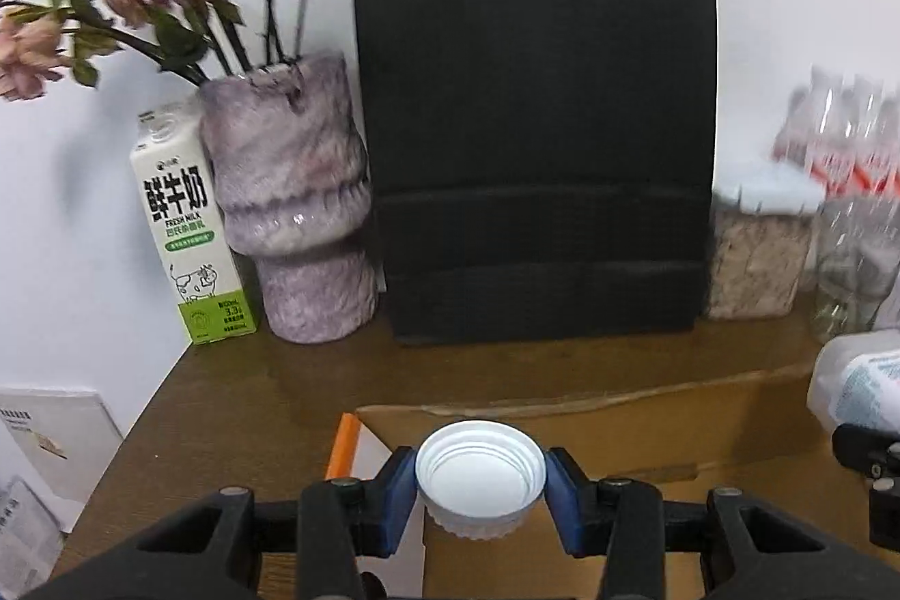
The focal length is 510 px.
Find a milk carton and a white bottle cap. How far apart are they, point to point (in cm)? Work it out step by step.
Milk carton: at (170, 162), depth: about 35.9 cm
White bottle cap: at (481, 473), depth: about 14.2 cm
Gap across the image: about 32.6 cm
Depth gap = 35.9 - 14.2 = 21.7 cm
Total distance = sqrt(gap across the image^2 + depth gap^2) = sqrt(32.6^2 + 21.7^2) = 39.2 cm
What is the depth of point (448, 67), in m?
0.31
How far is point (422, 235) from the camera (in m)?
0.38
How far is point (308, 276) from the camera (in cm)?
40.4
